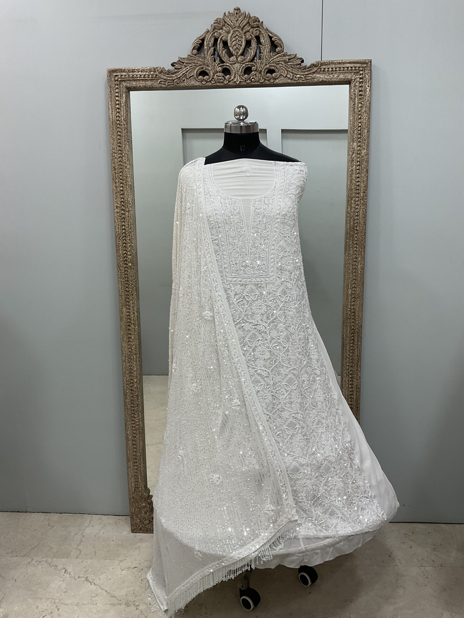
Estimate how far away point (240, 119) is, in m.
1.54
